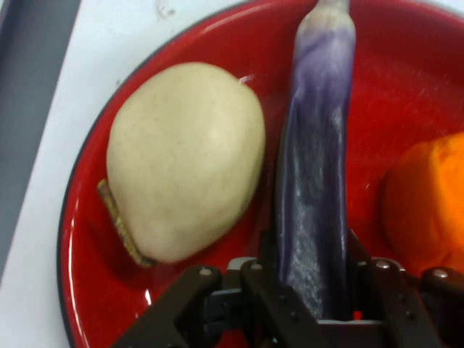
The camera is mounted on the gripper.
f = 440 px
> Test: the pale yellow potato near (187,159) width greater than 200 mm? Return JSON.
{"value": false}
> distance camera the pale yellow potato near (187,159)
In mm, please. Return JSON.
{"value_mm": 183}
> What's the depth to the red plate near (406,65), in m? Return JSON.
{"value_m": 0.237}
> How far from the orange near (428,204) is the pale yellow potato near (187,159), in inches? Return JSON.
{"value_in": 3.9}
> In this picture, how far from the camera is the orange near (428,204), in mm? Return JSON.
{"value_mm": 178}
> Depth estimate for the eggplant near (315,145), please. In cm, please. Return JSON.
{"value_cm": 16.9}
